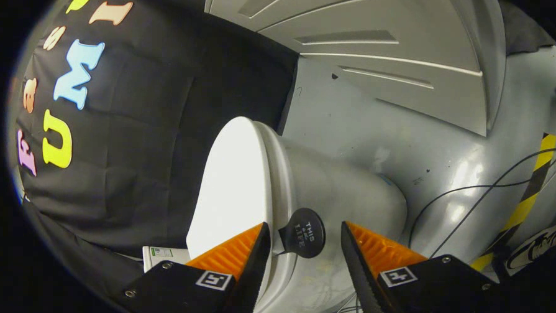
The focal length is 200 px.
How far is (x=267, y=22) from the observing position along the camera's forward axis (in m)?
0.255

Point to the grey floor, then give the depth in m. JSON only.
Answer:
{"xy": [450, 157], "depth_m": 0.346}

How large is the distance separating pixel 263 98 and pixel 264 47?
326mm

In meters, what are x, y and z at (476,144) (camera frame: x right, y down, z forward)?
(0.436, -0.019, 0.292)

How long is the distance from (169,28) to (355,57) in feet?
3.065

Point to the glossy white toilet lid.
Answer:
[233,188]

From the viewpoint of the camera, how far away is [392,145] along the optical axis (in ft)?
1.551

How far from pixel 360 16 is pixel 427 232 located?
531mm

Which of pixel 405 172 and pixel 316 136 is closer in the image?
pixel 405 172

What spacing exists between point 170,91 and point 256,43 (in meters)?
0.521

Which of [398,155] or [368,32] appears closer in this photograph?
[368,32]

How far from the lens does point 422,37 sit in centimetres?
11.0

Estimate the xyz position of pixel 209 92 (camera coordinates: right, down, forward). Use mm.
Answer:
(-332, -335, 882)

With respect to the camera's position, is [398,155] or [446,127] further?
[398,155]

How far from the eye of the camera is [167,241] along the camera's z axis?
3.117ft

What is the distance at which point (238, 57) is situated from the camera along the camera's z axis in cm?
89.1

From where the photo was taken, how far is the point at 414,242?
395mm

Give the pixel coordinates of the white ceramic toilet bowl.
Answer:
[338, 188]

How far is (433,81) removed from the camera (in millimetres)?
183

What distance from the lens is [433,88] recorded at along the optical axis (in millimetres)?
205

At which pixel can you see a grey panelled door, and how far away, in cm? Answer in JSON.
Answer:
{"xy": [363, 14], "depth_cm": 12.4}
